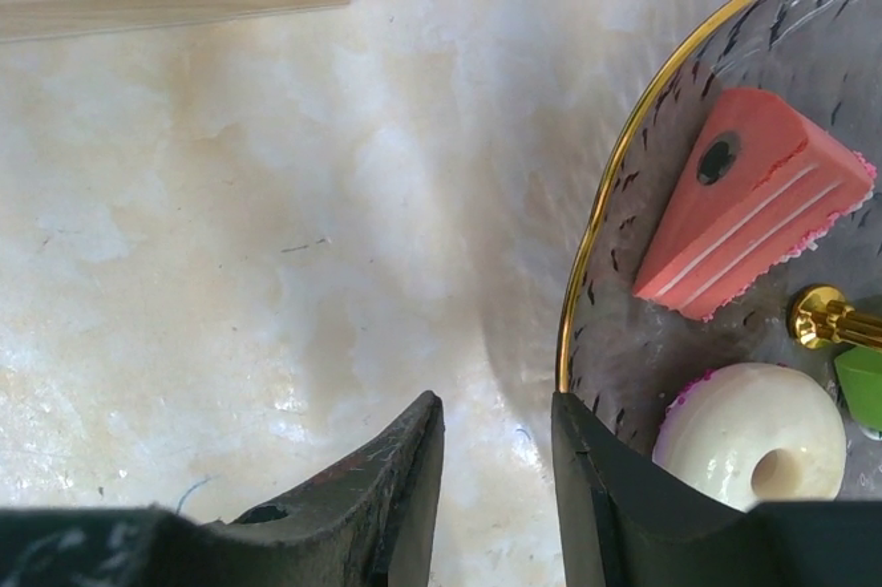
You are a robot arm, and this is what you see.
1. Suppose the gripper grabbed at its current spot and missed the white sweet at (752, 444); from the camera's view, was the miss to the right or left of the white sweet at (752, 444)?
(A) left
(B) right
(A) left
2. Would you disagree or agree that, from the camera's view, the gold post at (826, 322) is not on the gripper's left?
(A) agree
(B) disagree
(A) agree
